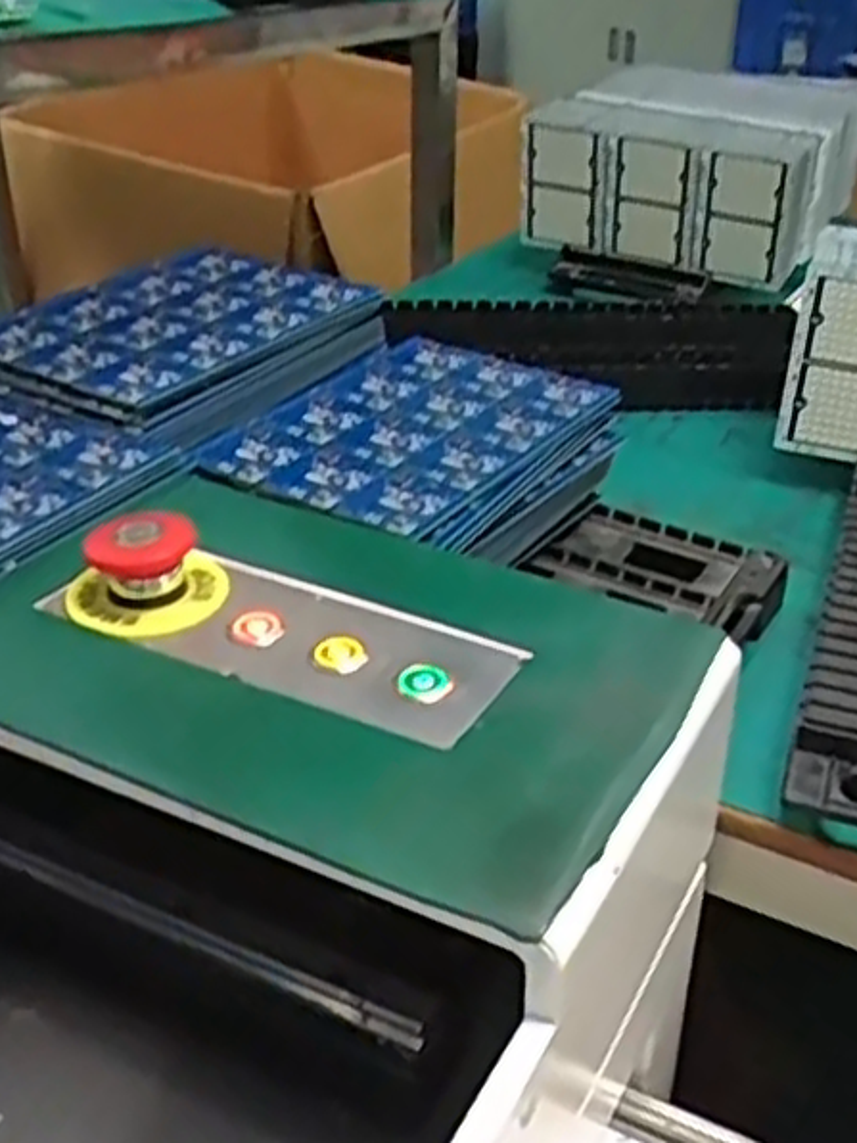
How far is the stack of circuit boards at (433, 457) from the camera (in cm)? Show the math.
Endpoints: (198, 465), (617, 393)
True size ≈ 21.7 cm
Apparent size = √((617 - 198)² + (465 - 393)²) = 425 px
Focal length ≈ 1200 px
Distance from the camera = focal length × true size / apparent size = 1200 × 21.7 / 425 = 61.3 cm
